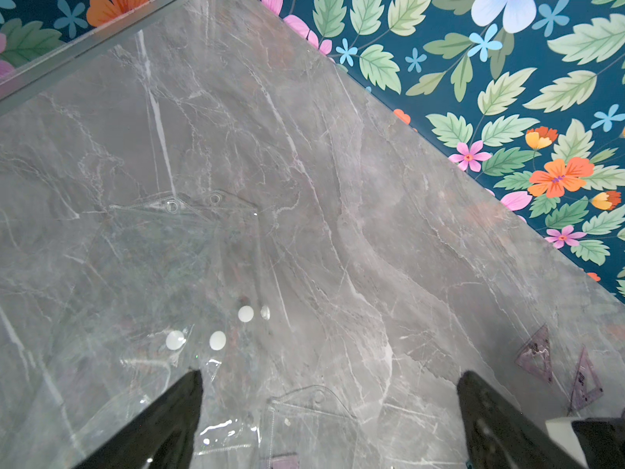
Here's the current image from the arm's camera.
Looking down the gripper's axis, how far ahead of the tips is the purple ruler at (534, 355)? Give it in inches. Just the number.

7.6

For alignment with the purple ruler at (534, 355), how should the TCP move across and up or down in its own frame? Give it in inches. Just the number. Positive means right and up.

[10.9, -8.5]

